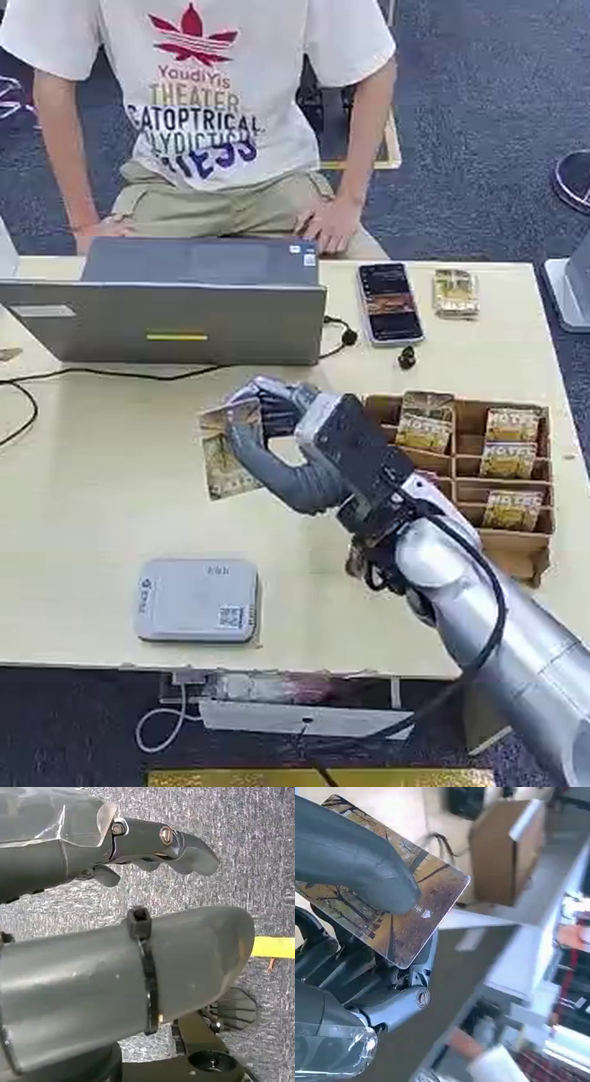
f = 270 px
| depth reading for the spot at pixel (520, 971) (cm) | 65 |
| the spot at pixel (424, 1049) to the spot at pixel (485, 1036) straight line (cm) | 209 |
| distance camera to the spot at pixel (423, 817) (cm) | 53 |
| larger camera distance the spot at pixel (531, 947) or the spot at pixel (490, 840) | spot at pixel (490, 840) |
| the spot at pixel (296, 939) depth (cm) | 35 |
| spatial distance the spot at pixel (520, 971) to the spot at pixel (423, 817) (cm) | 41 |
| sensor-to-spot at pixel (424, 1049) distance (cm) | 26 |
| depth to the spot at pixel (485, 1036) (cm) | 220 |
